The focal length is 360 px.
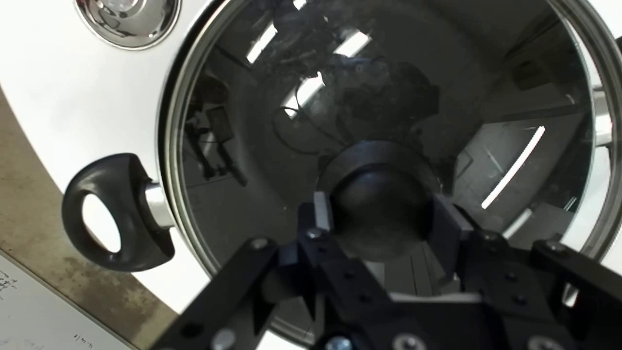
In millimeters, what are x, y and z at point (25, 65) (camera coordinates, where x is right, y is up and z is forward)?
(-263, 101, 328)

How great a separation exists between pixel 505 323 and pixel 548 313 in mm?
15

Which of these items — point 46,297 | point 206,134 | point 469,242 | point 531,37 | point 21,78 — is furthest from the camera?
point 46,297

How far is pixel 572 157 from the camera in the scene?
202mm

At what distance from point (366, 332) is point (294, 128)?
0.531 ft

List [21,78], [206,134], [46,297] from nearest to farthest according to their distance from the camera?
[206,134] < [21,78] < [46,297]

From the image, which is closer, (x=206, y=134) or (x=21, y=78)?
(x=206, y=134)

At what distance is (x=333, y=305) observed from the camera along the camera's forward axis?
95mm

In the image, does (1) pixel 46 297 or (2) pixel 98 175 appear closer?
(2) pixel 98 175

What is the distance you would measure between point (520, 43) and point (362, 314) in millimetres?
182

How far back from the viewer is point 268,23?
0.204 metres

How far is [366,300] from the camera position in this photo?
0.287 ft

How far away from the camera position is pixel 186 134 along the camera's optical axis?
0.226 meters

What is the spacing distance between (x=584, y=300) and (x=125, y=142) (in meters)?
0.359

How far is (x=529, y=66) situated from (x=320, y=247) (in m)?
0.164

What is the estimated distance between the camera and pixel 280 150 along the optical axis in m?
0.229

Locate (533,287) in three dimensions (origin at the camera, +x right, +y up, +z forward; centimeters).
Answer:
(5.8, -2.9, 9.3)

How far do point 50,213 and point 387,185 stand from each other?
62.16 inches

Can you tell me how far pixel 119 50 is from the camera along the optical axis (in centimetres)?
31.2

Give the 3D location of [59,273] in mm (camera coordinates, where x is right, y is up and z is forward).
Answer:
(-1016, -392, 1433)

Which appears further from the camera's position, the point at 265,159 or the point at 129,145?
the point at 129,145

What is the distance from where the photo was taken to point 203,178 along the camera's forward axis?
236 mm

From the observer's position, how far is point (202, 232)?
0.791ft
